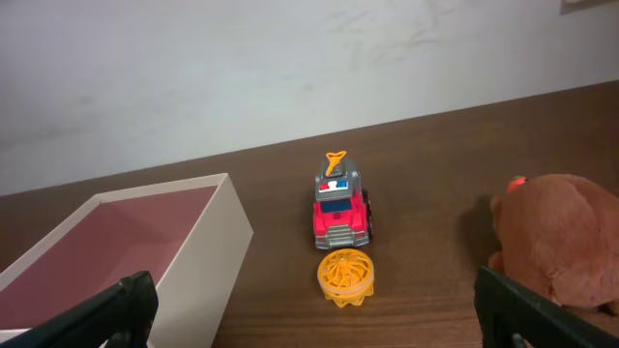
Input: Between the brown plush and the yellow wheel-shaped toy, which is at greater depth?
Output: the yellow wheel-shaped toy
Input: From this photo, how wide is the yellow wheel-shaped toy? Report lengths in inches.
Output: 1.9 inches
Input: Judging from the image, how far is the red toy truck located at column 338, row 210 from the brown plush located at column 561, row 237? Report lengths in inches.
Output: 7.1 inches
